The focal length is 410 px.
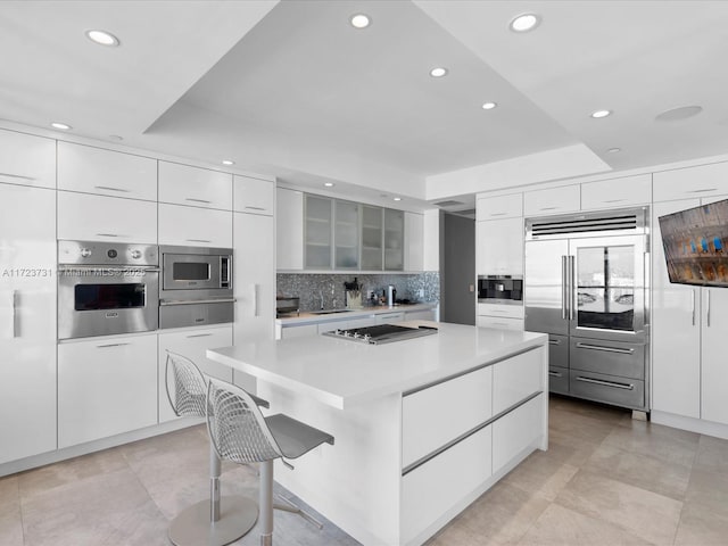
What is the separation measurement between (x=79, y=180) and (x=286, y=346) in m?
1.90

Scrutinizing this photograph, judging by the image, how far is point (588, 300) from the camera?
393cm

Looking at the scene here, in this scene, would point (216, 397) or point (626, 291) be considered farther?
point (626, 291)

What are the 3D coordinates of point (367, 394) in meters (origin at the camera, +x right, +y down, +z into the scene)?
(0.01, 0.46, 1.53)

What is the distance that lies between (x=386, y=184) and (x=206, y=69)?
9.37ft

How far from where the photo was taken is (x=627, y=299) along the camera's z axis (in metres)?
3.71

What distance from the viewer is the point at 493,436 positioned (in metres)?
2.36

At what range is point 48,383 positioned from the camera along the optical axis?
271cm

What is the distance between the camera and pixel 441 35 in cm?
209

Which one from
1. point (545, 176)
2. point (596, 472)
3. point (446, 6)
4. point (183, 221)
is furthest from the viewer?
point (545, 176)

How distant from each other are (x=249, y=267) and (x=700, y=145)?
12.2ft

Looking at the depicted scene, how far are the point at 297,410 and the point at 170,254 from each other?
1.79m

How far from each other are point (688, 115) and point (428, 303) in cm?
389

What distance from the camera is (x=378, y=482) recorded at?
179cm

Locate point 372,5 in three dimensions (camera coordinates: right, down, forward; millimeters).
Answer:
(39, -1222, 1851)

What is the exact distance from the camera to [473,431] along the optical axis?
220 centimetres

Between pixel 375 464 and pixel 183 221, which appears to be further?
pixel 183 221

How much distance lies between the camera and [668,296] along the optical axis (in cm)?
350

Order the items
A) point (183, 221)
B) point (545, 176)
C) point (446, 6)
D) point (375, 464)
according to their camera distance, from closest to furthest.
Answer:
1. point (446, 6)
2. point (375, 464)
3. point (183, 221)
4. point (545, 176)

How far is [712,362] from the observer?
3297 mm

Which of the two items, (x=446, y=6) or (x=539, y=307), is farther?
(x=539, y=307)

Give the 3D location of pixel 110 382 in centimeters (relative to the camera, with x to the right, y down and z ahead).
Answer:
(-185, 80, 297)

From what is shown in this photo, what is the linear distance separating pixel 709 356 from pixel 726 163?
61.4 inches
